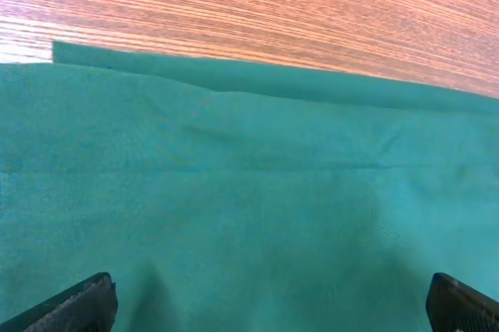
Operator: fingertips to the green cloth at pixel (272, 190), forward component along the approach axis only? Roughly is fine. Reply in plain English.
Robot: The gripper's remaining advance to be level with the green cloth at pixel (272, 190) is 0.08 meters.
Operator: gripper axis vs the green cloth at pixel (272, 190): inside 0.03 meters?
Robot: Yes.
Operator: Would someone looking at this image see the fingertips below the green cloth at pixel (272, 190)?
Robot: Yes.
